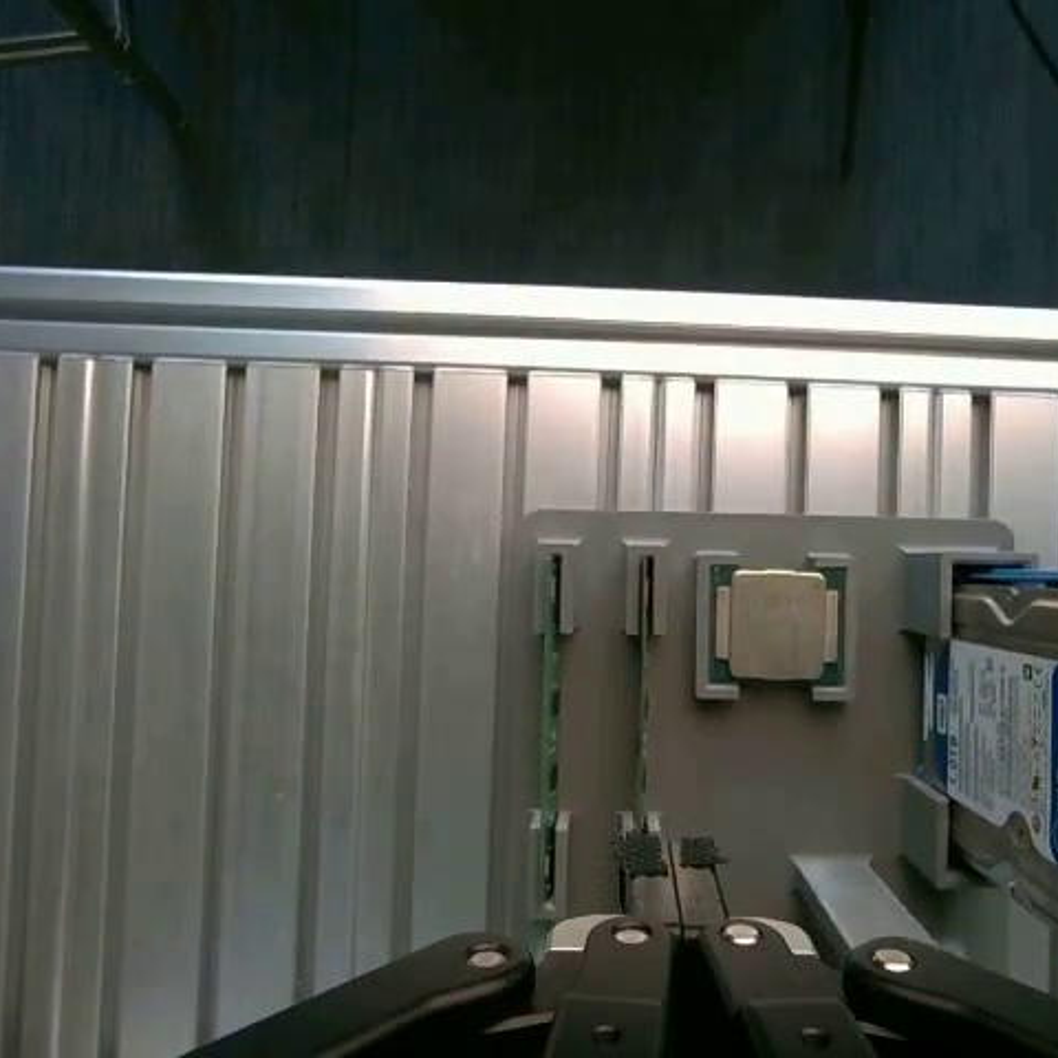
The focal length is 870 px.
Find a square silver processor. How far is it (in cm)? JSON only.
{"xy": [774, 607], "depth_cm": 34.6}
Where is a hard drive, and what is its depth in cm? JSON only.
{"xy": [1039, 682], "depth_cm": 26.2}
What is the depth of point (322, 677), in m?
0.362
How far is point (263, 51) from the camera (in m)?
1.227
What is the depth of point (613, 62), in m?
1.246
